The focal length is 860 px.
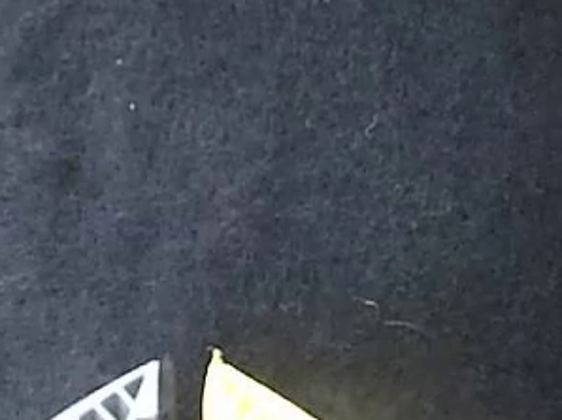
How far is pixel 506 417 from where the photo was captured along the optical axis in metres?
0.136

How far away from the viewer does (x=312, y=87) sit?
143 millimetres

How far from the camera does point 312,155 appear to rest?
141 millimetres

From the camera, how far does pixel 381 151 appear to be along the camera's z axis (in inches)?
5.58

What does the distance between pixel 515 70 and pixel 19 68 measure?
81 mm

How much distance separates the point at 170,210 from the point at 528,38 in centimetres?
6.5

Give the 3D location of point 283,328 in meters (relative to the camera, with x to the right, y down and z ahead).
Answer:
(0.000, 0.019, 0.137)

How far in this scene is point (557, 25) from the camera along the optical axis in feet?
0.478

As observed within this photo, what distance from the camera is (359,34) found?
14.4 cm

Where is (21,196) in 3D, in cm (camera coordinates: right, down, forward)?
(-4.3, -0.2, 13.8)

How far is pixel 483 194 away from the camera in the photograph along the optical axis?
141 millimetres

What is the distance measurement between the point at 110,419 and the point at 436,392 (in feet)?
0.174

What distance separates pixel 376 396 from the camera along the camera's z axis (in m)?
0.136

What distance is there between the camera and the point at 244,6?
144 millimetres

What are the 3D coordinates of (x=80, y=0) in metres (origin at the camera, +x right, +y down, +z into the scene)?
(-0.034, -0.035, 0.143)

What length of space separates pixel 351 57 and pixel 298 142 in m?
0.017

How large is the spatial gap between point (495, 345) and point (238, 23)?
6.7 centimetres

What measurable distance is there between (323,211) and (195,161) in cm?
2.3
